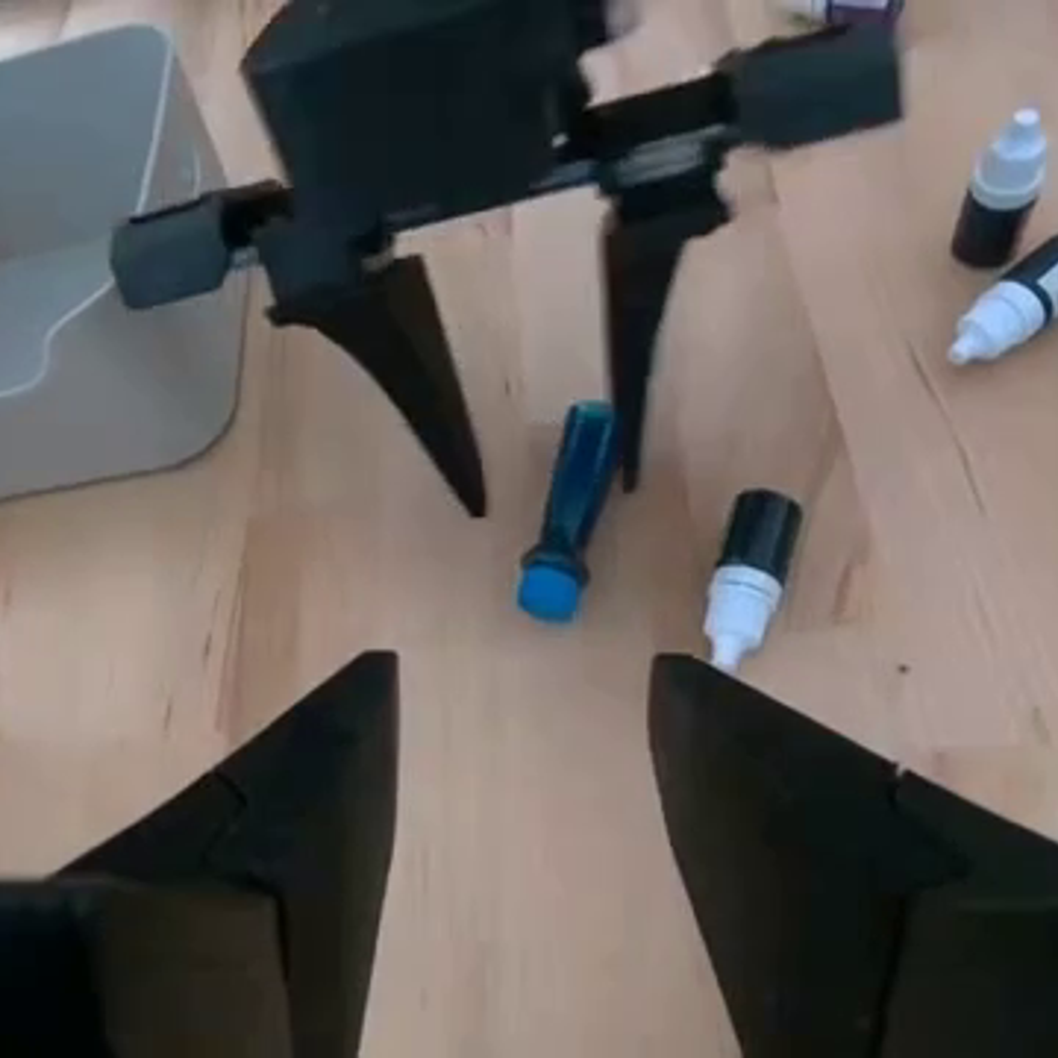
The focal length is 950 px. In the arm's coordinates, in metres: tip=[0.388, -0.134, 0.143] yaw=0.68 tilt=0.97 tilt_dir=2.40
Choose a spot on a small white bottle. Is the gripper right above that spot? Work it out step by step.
Small white bottle: pixel (1038, 292)
Spot straight below the gripper: (617, 955)
Offset right in the image ≈ 0.137 m
Offset up in the image ≈ 0.161 m
Image right, in the arm's axes = (cos(yaw), sin(yaw)) = (cos(0.68), sin(0.68)) = (0.778, 0.629)
Image up, in the arm's axes = (-sin(yaw), cos(yaw)) = (-0.629, 0.778)
Move = offset right × image right + offset up × image up = 0.137 × (0.778, 0.629) + 0.161 × (-0.629, 0.778) = (0.005, 0.211) m
New position = tip + move = (0.388, -0.134) + (0.005, 0.211) = (0.393, 0.077) m
Length of the move = √(0.005² + 0.211²) = 0.211 m
Lined up (within 0.02 m)? 0.211 ≥ 0.02, so no
